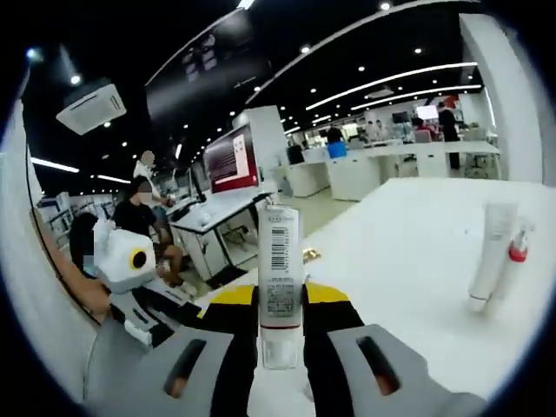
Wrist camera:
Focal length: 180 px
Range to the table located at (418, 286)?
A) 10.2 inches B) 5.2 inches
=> A) 10.2 inches
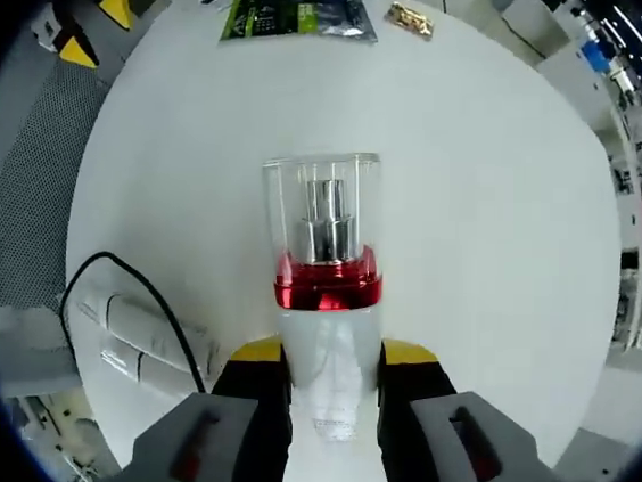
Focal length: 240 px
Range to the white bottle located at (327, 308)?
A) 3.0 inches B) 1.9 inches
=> A) 3.0 inches
